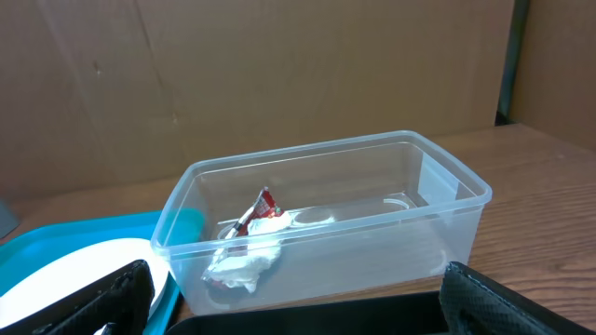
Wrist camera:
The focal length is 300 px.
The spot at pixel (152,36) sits 51.1 cm from the camera.
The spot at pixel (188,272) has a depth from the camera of 26.9 cm.
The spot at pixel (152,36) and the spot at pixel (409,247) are 51.4 cm apart.
